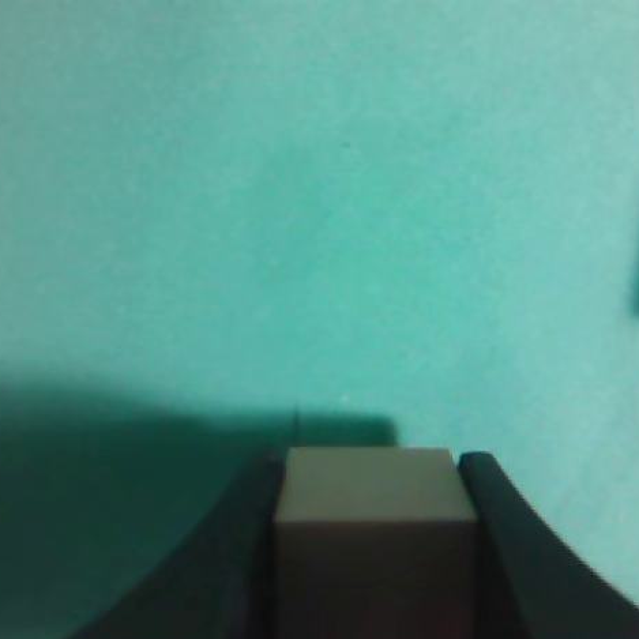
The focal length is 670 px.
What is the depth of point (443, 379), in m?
0.136
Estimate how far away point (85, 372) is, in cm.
13.4
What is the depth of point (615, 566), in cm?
14.7
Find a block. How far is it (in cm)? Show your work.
Location: (376, 523)
Endpoints: (275, 550), (473, 550)
Span in the image = 473 - 275 = 198 px
True span: about 2.9 cm
Depth = focal length * true span / span in the image = 670 * 2.9 / 198 = 9.8 cm
